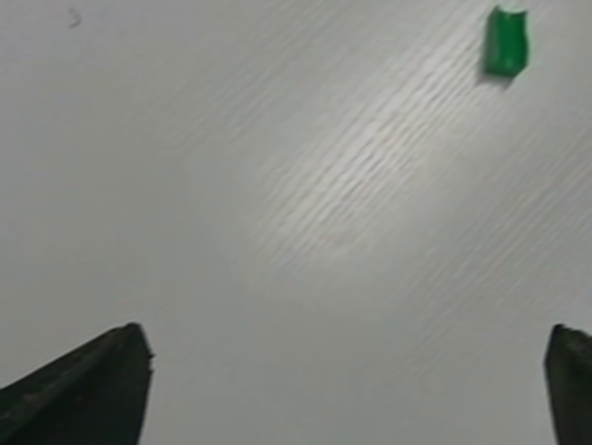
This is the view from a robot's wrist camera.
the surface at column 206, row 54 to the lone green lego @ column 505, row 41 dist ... 14.1 cm
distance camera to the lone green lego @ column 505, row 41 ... 36.9 cm
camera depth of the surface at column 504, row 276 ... 36.3 cm
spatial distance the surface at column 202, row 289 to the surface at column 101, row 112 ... 9.2 cm
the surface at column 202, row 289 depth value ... 35.6 cm
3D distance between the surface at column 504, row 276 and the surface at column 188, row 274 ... 14.5 cm
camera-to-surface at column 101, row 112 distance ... 36.6 cm
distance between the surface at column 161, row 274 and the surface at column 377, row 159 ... 11.1 cm
